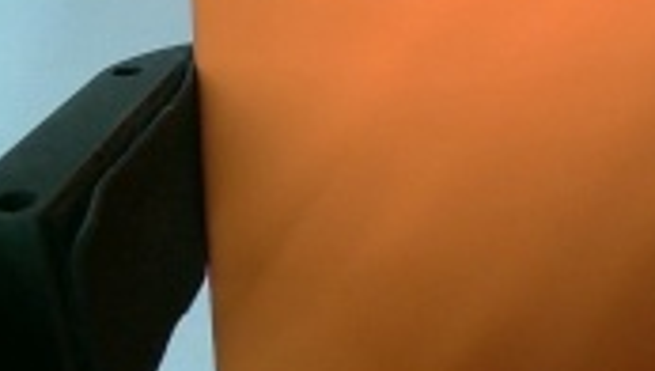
> The point at x=615, y=107 nearer to the lens than the point at x=62, y=58?
Yes.
> Now find how far the point at x=463, y=119 is from the point at x=134, y=297. [mm] Roughly is fine.
35 millimeters.
> Pick the nearer of the point at x=104, y=13 and the point at x=134, y=297.
The point at x=134, y=297.
> What's the depth of the point at x=236, y=28 in this frame, in mm? Roughly is fine.
84 millimeters.
> How much distance separates the camera from the point at x=399, y=274, in mm? Roughly is fine.
88 millimeters.
> What is the depth value of the point at x=463, y=119, in mm? Roughly is fine.
82 millimeters.
> how far the point at x=399, y=274 from the point at x=62, y=58
[mm] Roughly is fine.
120 millimeters.
